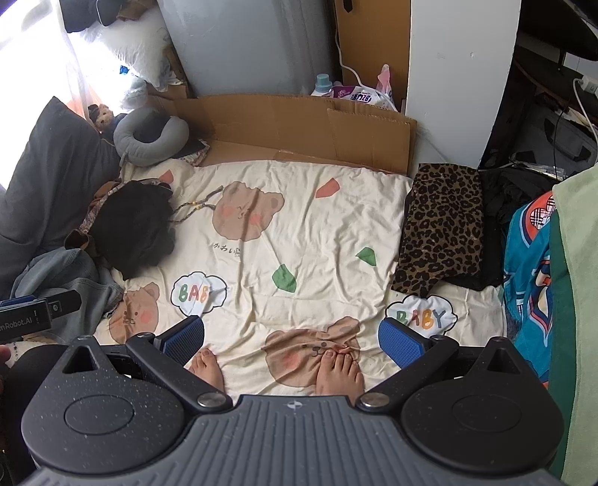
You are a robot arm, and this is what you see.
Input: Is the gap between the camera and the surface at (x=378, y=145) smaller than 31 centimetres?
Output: no
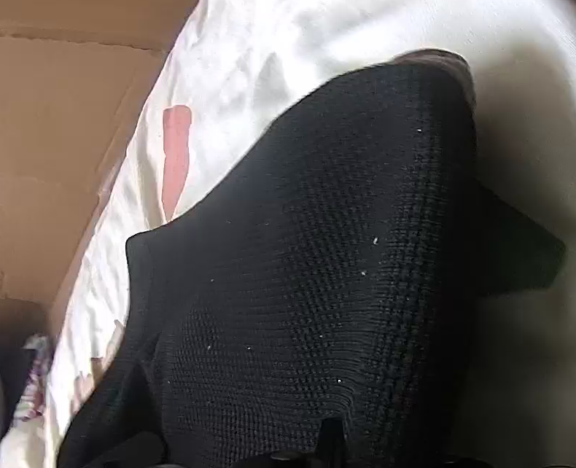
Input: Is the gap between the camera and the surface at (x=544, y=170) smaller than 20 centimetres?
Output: yes
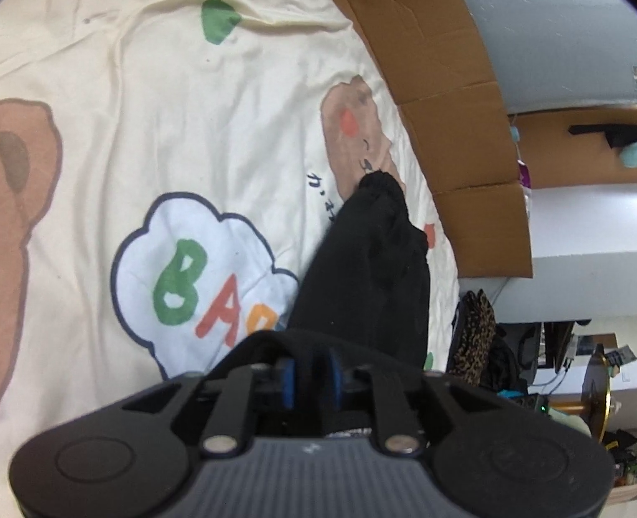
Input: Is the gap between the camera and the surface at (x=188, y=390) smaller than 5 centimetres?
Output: no
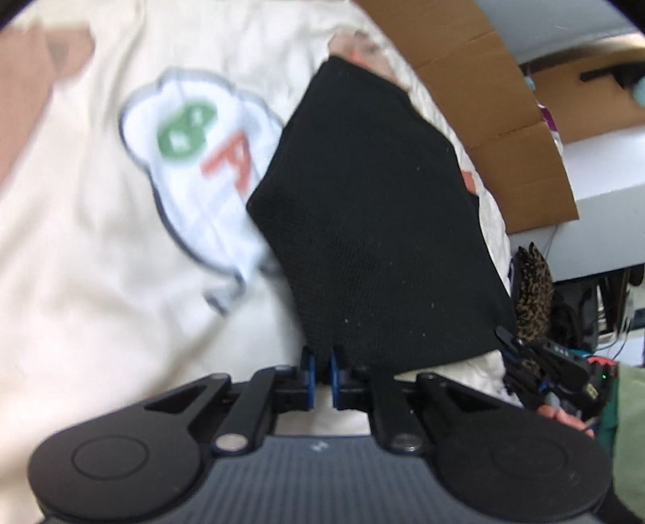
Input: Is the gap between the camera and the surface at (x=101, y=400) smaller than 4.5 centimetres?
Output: no
